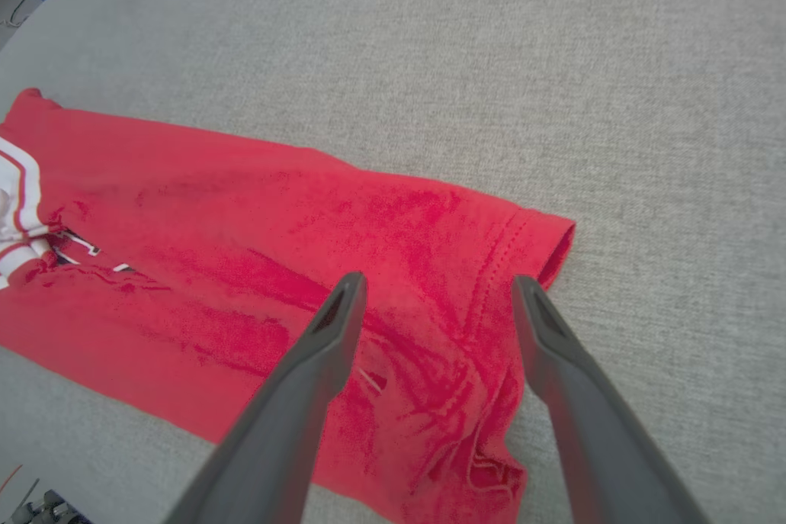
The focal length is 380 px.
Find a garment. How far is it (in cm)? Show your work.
Pixel: (209, 226)
Opposite edges: (208, 440), (283, 145)
Apparent span = √((283 − 208)² + (440 − 145)²) = 304 px
True span ≈ 14.1 cm
Distance = focal length × true span ÷ apparent span = 380 × 14.1 ÷ 304 = 17.6 cm
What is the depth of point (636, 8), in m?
0.166
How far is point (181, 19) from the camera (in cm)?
27.8
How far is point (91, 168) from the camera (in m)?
0.228
